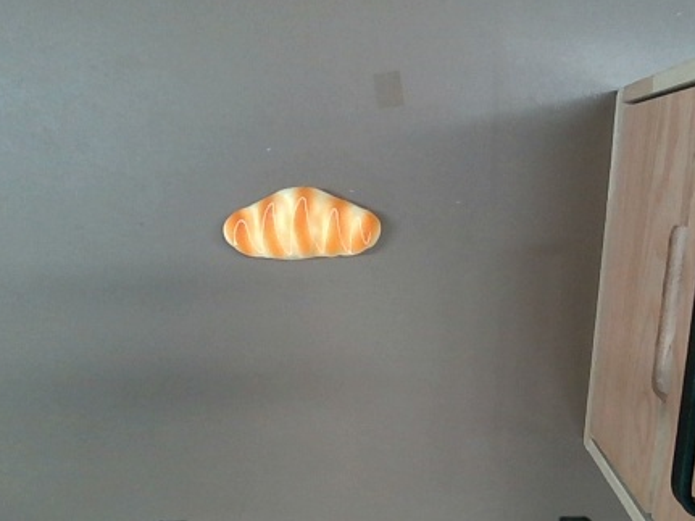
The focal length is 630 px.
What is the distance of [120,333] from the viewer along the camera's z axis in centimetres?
61.4

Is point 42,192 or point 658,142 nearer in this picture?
point 658,142

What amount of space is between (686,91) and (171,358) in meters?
0.492

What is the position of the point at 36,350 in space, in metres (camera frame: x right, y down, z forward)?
(-0.293, 0.087, 0.623)

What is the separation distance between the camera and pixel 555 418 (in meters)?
0.584

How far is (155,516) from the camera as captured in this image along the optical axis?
2.086ft

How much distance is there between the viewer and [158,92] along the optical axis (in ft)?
1.908

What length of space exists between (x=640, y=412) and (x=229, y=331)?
37.0 cm

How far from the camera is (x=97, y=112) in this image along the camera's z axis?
589 mm

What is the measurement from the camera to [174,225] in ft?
1.954

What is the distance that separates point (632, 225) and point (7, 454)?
24.56 inches

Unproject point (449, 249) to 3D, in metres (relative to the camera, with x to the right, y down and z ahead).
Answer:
(0.095, -0.010, 0.574)

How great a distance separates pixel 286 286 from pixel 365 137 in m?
0.154

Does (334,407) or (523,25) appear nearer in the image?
(523,25)

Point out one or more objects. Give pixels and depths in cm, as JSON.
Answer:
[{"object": "toy croissant", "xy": [300, 225], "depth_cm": 54.8}]

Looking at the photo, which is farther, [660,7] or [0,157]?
[0,157]

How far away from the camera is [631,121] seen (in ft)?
1.673

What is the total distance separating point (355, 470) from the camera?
2.001 feet
